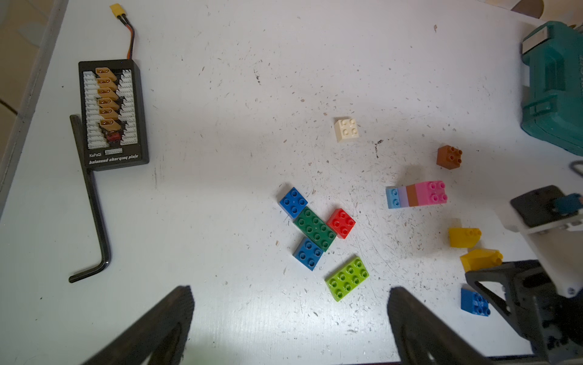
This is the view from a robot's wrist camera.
For horizontal centring in the image, the hex key at (76, 120) has to move to the right.
Horizontally in the image, the blue square at (292, 203) is, relative to the hex key at (76, 120), to the right.
In the image, the sideways direction away from the dark green long brick at (308, 222) for the gripper is left.
